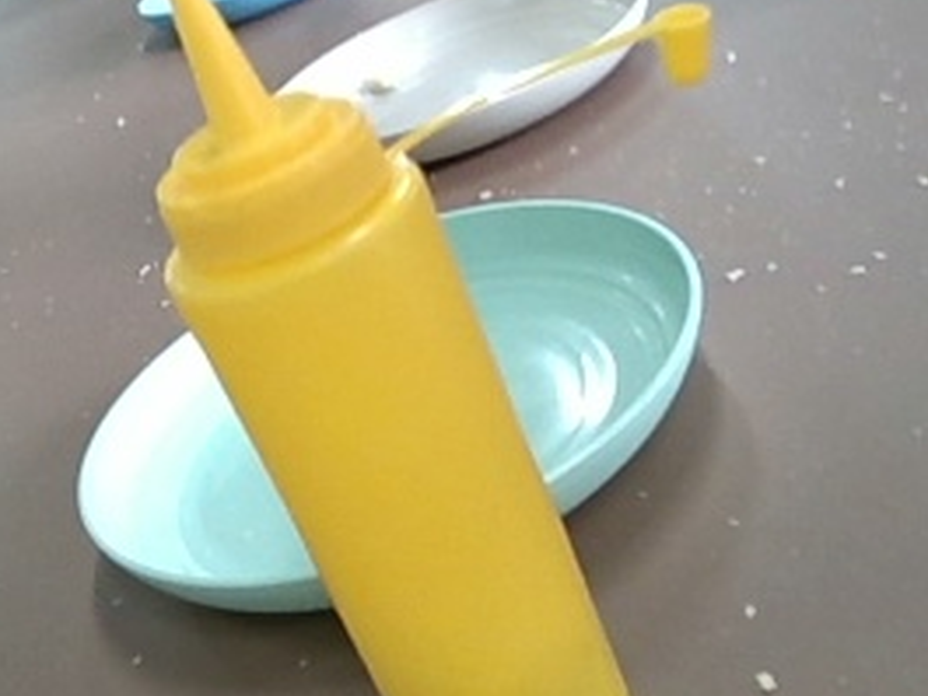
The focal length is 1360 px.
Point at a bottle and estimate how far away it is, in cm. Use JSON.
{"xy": [313, 278], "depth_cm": 21.5}
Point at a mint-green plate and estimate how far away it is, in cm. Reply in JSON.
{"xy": [586, 288], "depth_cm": 43.7}
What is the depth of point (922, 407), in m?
0.342
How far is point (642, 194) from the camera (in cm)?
51.1
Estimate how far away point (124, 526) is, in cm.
39.9
